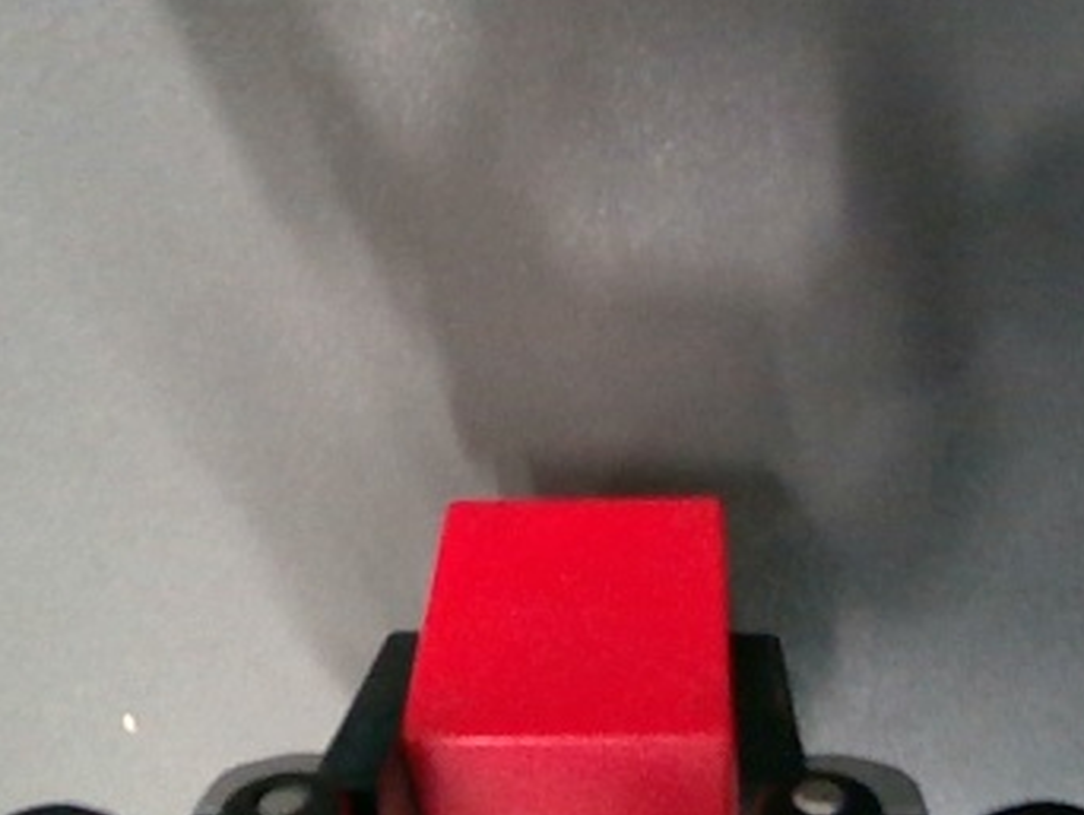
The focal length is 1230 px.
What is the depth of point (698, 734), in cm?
12.5
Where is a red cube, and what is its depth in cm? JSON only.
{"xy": [568, 727], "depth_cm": 12.6}
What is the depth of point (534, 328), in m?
0.155
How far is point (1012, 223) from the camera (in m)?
0.144
